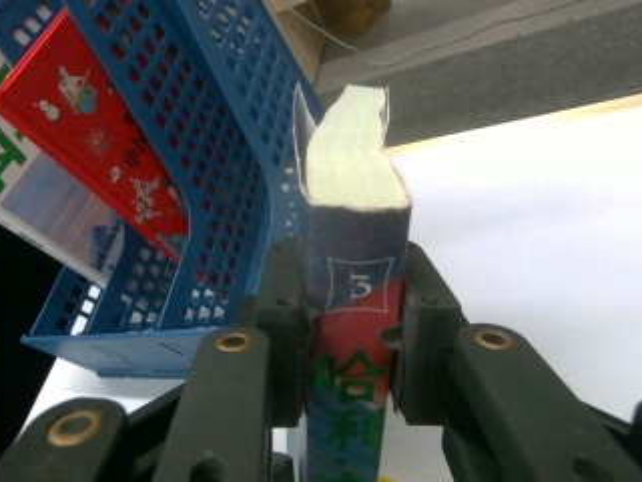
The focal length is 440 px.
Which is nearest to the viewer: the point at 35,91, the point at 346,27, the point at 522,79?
the point at 35,91

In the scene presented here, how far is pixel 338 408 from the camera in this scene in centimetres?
8.7

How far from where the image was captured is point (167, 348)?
1.055 ft

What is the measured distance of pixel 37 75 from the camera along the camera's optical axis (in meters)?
0.260

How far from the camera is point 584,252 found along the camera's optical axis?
304 mm

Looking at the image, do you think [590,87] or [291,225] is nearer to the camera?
[291,225]

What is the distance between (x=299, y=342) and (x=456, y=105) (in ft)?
4.669

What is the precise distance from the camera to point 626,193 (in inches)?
12.41

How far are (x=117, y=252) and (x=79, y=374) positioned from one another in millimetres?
168

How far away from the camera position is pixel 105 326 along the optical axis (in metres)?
0.362

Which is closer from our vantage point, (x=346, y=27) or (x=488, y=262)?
(x=488, y=262)

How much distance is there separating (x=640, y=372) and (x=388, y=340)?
24.4 centimetres

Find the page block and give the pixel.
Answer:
(354,151)

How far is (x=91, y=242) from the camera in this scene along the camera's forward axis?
1.205 ft

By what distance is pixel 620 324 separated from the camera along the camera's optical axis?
271 mm

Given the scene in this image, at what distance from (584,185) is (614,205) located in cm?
2.6

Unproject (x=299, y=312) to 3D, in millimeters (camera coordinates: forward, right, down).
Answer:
(79, -4, 13)

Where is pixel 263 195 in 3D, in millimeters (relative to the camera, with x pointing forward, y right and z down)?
(465, -62, -48)
